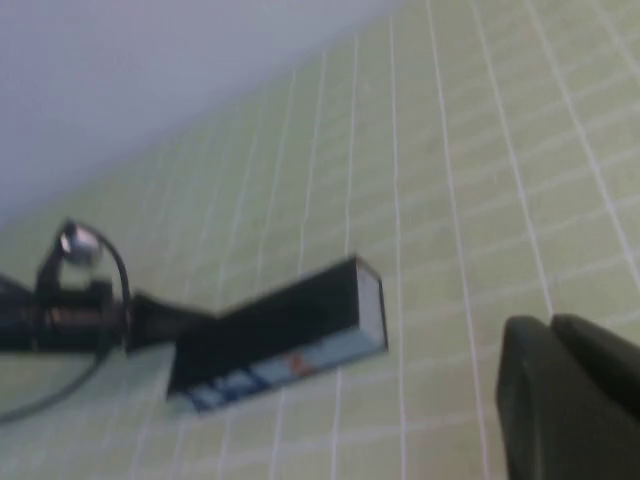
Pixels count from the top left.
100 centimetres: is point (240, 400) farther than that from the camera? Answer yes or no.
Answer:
No
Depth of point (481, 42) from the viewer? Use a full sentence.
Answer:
The estimated depth of point (481, 42) from the camera is 58.7 centimetres.
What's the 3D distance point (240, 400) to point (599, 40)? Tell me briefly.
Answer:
Point (240, 400) and point (599, 40) are 39.8 centimetres apart.
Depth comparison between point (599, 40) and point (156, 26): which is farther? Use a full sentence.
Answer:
In terms of distance to the camera, between point (599, 40) and point (156, 26) the larger belongs to point (156, 26).
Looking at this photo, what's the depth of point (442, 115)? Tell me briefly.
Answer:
The scene depth at point (442, 115) is 54.8 centimetres.
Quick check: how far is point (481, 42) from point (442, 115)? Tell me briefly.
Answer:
The distance from point (481, 42) to point (442, 115) is 9.8 centimetres.
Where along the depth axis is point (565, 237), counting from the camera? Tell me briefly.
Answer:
The distance from the camera to point (565, 237) is 38.1 centimetres.
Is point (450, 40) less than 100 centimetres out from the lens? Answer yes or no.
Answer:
Yes
